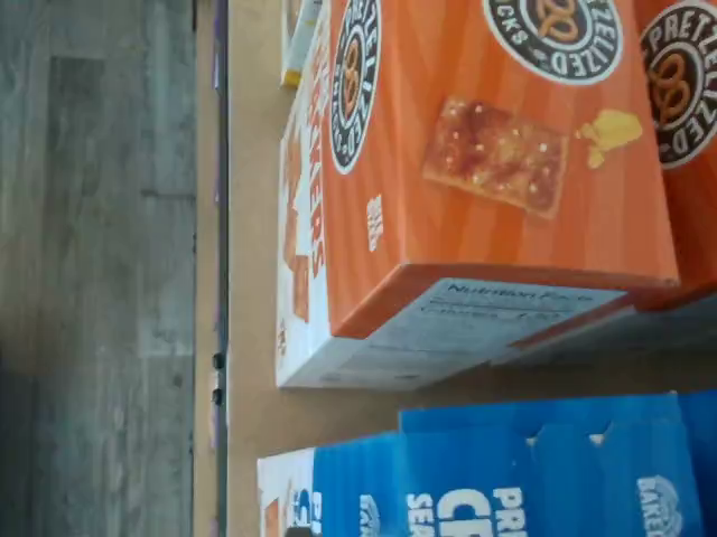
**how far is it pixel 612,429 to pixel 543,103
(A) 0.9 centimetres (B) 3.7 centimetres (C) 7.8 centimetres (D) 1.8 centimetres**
C

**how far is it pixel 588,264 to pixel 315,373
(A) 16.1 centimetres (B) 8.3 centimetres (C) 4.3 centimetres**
A

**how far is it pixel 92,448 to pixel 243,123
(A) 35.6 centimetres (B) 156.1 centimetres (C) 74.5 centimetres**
C

